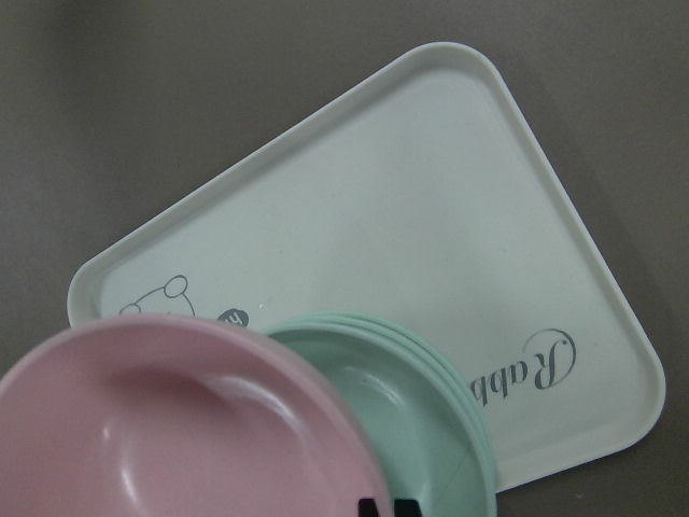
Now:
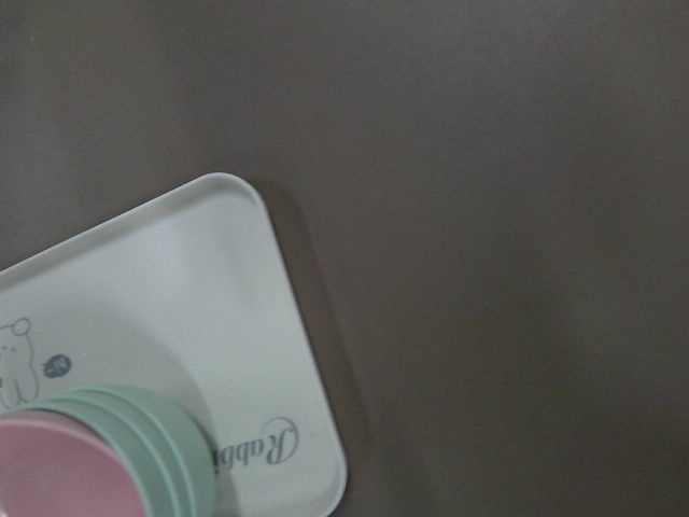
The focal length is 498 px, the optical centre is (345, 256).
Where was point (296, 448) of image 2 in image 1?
[574, 363]
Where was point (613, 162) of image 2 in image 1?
out of view
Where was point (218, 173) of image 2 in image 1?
[429, 44]
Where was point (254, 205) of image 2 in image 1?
[477, 77]
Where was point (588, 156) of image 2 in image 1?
out of view
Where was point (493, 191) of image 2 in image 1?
out of view
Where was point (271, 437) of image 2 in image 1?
[538, 356]
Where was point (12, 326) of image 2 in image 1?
[164, 288]
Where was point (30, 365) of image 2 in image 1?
hidden
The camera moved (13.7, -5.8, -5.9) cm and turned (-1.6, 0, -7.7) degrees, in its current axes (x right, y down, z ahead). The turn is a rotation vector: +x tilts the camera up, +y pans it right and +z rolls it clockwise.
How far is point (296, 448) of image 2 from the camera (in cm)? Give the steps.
Same point in image 1: (574, 363)
Lens distortion: small
Without the rotation = (574, 363) rotated by (1.6, 0, 7.7) degrees = (557, 378)
Shift in x = 557 - 296 = 261 px
Pixels from centre = 557 - 345 = 212 px
Depth = (focal length * move right - pixels from centre * move ahead) / shift = (498 * 13.7 - 212 * (-5.9)) / 261 = (6822.6 - (-1250.8)) / 261 = 8073.4 / 261 = 30.9 cm
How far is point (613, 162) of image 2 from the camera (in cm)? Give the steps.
Same point in image 1: out of view, so can't triangulate
Depth ≈ 25.2 cm
